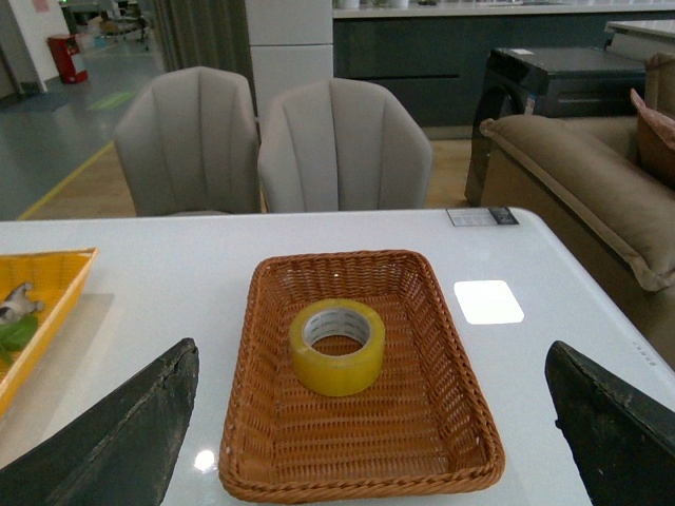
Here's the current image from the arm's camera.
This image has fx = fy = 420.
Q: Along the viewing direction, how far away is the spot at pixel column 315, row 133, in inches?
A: Around 43.6 inches.
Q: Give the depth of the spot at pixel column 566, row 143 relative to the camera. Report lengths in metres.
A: Around 1.252 metres.
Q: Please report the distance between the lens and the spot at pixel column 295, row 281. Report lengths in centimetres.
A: Around 60.5 centimetres.
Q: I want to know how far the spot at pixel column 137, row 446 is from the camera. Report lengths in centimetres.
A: Around 7.4 centimetres.
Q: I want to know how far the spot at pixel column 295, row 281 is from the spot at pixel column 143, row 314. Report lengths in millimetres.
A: Around 229 millimetres.
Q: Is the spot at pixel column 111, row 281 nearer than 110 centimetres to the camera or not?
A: Yes.
